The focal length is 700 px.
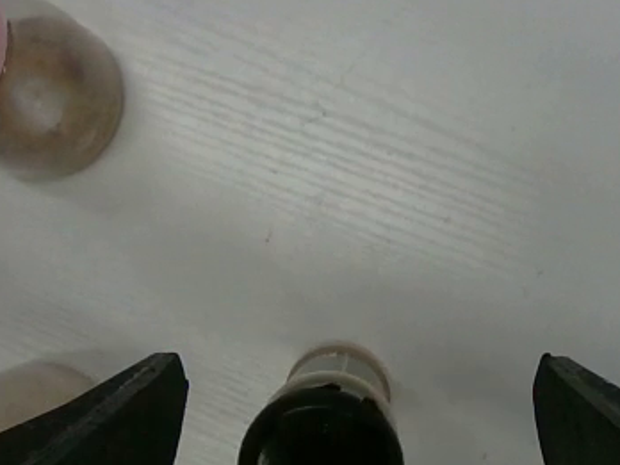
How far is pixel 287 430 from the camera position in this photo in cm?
16.8

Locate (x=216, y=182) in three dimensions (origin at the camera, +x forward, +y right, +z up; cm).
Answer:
(27.6, -3.6, 1.9)

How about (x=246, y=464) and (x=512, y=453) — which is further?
(x=512, y=453)

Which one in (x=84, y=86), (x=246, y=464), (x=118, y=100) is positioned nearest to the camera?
(x=246, y=464)

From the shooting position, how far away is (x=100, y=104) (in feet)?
0.866

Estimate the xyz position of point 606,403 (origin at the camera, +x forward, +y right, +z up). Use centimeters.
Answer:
(10.5, 4.6, -2.7)

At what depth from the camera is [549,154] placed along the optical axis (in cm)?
26.5

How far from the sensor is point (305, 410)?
168 mm

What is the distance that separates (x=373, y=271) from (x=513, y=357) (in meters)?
0.064

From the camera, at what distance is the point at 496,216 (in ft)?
0.873

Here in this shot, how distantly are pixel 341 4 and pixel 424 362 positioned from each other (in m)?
0.141

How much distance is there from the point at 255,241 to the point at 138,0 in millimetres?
103

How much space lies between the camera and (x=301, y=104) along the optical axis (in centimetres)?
27.4

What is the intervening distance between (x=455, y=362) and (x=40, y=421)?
18.9cm

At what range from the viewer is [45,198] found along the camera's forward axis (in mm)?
281

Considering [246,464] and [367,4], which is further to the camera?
[367,4]

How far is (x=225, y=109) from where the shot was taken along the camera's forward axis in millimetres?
276

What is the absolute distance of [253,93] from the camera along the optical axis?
275 mm

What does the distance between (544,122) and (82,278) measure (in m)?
0.188

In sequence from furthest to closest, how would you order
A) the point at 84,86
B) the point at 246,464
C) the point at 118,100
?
the point at 118,100
the point at 84,86
the point at 246,464

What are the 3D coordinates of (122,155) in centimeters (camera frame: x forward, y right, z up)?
(27.9, -7.2, 2.9)
